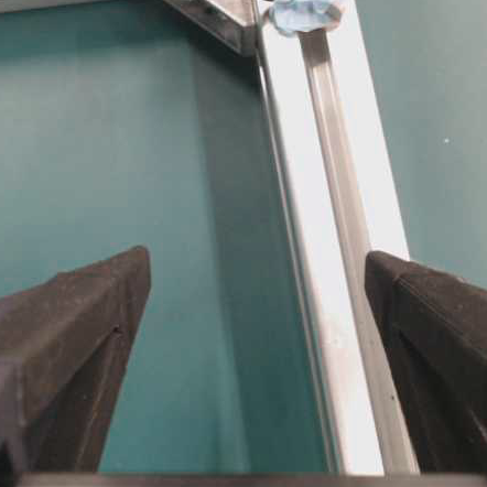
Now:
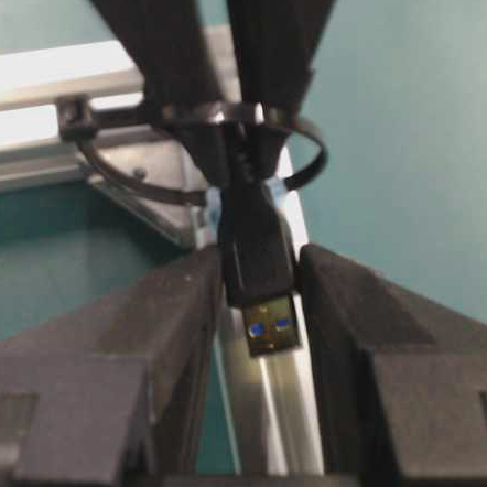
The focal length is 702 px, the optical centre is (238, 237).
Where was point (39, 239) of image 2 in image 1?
[110, 48]
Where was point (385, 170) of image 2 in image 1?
out of view
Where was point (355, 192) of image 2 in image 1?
[400, 17]
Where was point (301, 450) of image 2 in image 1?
[352, 214]
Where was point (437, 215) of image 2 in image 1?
[475, 40]
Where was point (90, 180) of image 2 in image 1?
out of view
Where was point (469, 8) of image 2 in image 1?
out of view
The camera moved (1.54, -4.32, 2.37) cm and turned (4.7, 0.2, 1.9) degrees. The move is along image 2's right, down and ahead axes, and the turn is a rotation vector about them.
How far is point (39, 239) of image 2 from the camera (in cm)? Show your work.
Same point in image 1: (110, 48)
Lens distortion: small
Without the rotation = (110, 48) rotated by (-4.7, -0.2, -1.9) degrees = (105, 113)
Disparity in y = 113 - 239 = -126 px
Pixels from centre = 113 - 237 = -124 px
Depth = (focal length · move down - pixels from centre · move ahead) / disparity = (702 · (-4.32) - (-124) · 2.37) / (-126) = (-3032.64 - (-293.88)) / (-126) = -2738.76 / (-126) = 21.7 cm
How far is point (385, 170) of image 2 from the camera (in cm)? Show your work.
Same point in image 1: out of view, so can't triangulate
Depth ≈ 22.5 cm
